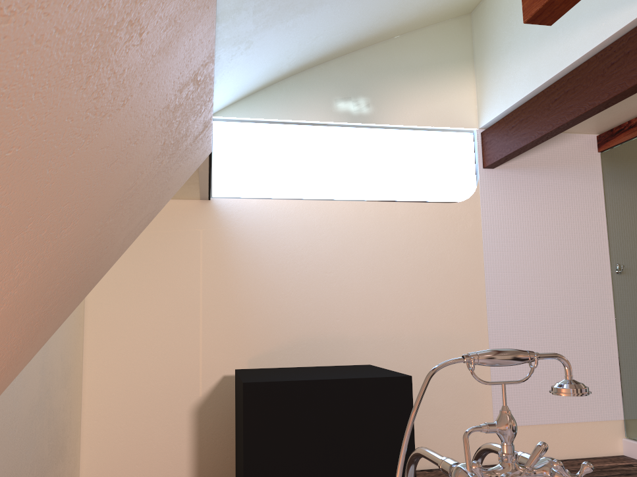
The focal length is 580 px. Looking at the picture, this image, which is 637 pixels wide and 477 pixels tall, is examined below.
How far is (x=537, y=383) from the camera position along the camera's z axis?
4323 millimetres

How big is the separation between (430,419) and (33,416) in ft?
8.58

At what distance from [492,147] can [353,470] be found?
261 cm

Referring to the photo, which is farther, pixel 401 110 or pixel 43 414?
pixel 401 110

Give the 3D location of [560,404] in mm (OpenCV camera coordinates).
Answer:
(1816, 1247, 4335)

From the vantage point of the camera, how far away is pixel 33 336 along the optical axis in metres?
1.33

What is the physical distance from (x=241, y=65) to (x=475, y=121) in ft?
6.37

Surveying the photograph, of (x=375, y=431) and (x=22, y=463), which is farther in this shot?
(x=375, y=431)

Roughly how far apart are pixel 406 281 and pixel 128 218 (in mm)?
3116

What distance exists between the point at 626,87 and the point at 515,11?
1385mm

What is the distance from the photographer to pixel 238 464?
3.20 m

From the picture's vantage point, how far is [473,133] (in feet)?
15.0

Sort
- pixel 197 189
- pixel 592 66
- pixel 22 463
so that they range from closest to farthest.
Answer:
pixel 22 463, pixel 592 66, pixel 197 189

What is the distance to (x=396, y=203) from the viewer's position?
4333 millimetres

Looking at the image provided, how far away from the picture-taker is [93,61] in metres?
0.68

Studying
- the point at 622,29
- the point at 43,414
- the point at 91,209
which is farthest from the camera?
the point at 622,29

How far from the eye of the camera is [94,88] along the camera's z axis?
730 mm

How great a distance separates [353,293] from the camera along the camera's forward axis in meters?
4.16

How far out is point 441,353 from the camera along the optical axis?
422cm

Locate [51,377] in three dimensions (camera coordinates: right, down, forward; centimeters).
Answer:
(-138, 72, 301)

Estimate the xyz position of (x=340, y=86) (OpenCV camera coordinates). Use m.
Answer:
(0.17, -1.14, 4.44)

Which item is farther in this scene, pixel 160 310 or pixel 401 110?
pixel 401 110

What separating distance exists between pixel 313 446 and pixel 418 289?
5.60 feet
